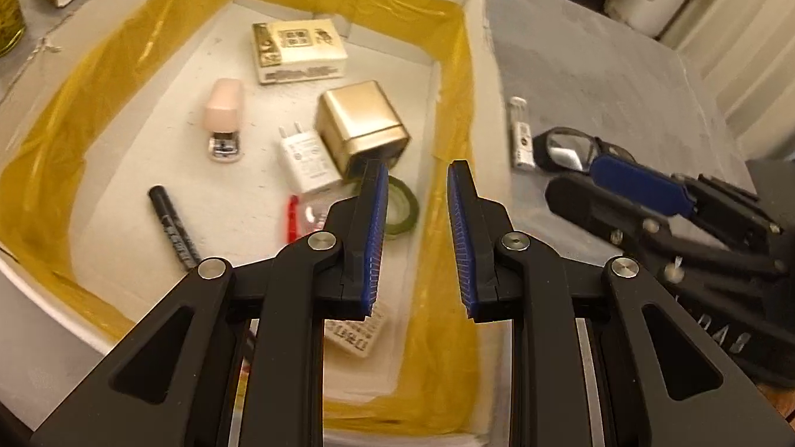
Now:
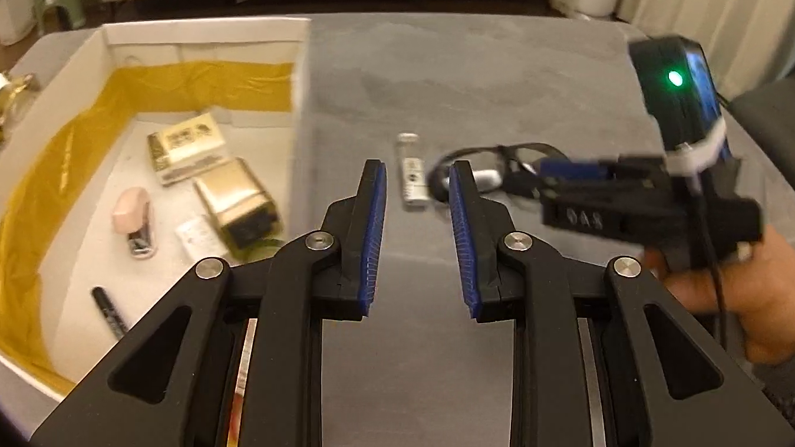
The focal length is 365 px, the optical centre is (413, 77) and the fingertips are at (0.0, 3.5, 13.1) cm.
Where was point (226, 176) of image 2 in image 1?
[362, 97]
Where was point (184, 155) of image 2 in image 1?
[298, 58]
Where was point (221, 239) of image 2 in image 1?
[335, 164]
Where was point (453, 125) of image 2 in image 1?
[552, 102]
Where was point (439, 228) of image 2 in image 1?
[538, 196]
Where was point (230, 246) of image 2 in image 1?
[342, 174]
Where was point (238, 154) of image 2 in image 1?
[366, 75]
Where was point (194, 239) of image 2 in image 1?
[302, 155]
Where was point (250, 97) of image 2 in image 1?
[383, 17]
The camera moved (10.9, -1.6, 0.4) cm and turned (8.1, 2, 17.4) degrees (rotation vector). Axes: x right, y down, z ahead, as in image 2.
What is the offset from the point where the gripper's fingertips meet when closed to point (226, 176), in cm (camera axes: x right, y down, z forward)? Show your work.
In image 1: (362, 97)
Lens distortion: too large to triangulate
Depth by eye ~ 23.6 cm
Right of the camera ~ -13.8 cm
Down from the camera ~ 7.2 cm
From the fingertips = (right, down, depth) - fingertips = (-13.8, 7.2, 23.6) - (0.0, 3.5, 13.1) = (-13.8, 3.7, 10.5) cm
If I closed now, would that point be between the fingertips? no
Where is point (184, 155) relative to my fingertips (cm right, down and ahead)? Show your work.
In image 1: (298, 58)
Lens distortion: too large to triangulate
Depth by eye ~ 27.0 cm
Right of the camera ~ -20.2 cm
Down from the camera ~ 6.9 cm
From the fingertips = (right, down, depth) - fingertips = (-20.2, 6.9, 27.0) - (0.0, 3.5, 13.1) = (-20.2, 3.4, 13.9) cm
If I closed now, would that point be between the fingertips? no
